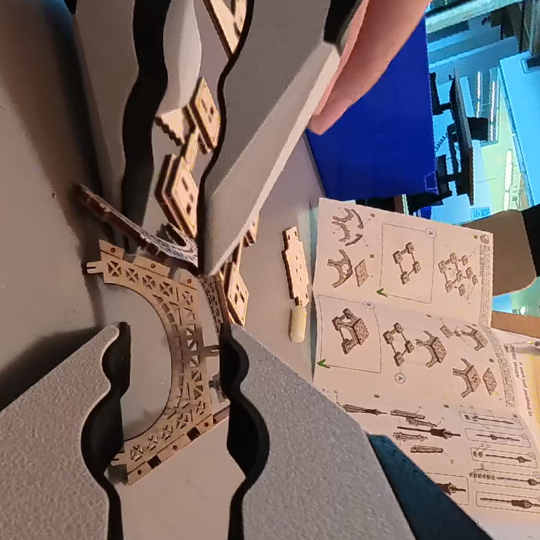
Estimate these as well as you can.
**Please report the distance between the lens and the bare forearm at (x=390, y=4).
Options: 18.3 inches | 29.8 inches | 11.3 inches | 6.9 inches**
6.9 inches

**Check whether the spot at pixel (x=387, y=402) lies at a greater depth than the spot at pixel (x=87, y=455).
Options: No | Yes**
Yes

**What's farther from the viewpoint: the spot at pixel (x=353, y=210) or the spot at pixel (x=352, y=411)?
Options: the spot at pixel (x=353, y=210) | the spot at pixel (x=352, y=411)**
the spot at pixel (x=353, y=210)

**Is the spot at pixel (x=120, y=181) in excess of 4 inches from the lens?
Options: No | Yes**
Yes

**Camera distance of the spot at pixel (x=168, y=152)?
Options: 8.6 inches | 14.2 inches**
8.6 inches

